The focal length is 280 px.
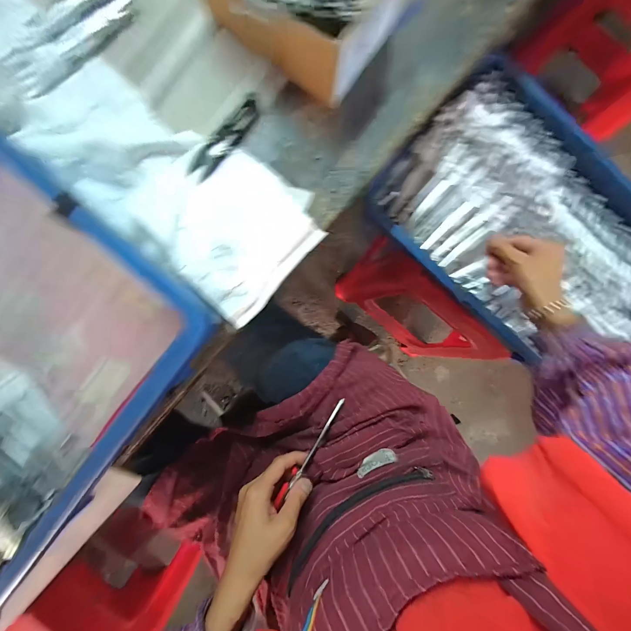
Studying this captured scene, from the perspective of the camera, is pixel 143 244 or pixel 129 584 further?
pixel 129 584

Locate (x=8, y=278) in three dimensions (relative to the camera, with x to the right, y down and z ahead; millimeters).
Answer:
(-280, -34, 258)

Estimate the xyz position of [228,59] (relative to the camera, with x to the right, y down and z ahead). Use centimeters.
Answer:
(-8.9, -26.1, 28.8)

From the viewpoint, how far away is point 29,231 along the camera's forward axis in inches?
10.13

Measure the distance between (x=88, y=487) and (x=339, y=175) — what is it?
33.0 centimetres

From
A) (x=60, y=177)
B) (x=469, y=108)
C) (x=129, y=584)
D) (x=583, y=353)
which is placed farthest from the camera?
(x=129, y=584)

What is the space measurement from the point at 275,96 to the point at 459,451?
0.48 metres

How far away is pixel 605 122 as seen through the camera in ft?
2.16

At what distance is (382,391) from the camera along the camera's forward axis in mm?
382

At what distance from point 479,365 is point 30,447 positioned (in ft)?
3.46

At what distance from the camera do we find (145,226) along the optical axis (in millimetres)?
260

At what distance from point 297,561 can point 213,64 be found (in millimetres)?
542

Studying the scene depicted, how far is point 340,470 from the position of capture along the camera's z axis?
359 millimetres

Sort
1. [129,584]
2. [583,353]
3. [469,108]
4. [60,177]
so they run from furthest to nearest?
[129,584] → [469,108] → [583,353] → [60,177]

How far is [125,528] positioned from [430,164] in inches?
47.72

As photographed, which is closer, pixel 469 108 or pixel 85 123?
pixel 85 123

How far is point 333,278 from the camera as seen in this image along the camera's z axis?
0.93 metres

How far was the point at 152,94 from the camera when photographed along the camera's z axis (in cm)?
28.1

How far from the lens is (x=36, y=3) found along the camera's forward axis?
270mm

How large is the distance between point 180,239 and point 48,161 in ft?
0.43

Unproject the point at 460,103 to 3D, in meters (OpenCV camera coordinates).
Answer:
(0.182, -0.265, 0.353)

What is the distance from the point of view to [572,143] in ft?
1.25
